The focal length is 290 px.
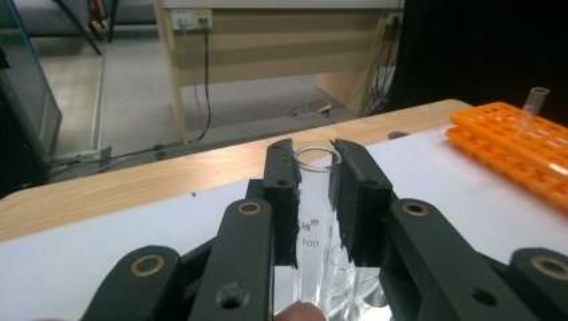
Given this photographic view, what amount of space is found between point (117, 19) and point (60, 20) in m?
0.890

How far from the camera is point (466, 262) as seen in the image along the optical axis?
2.18 inches

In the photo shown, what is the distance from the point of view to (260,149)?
43.3 centimetres

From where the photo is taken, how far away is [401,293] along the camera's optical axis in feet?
0.233

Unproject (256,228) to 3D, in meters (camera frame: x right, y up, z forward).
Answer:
(-0.006, -0.016, 0.067)

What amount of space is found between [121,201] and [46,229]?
7.1 cm

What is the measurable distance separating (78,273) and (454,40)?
1.497 metres

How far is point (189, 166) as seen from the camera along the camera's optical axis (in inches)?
15.35

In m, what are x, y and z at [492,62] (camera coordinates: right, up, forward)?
(0.816, 0.380, 1.118)

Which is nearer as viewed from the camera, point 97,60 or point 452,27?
point 452,27

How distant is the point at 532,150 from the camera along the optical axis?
1.154 feet

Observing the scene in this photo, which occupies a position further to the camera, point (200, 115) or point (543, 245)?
point (200, 115)

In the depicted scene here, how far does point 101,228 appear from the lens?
0.271 m

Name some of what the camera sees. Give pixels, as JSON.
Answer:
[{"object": "upright clear glass test tube", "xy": [312, 221]}]

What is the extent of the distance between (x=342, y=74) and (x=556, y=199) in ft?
5.948

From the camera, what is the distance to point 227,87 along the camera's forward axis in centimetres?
231.0

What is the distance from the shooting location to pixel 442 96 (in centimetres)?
136.6

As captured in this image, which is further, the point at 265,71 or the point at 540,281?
the point at 265,71
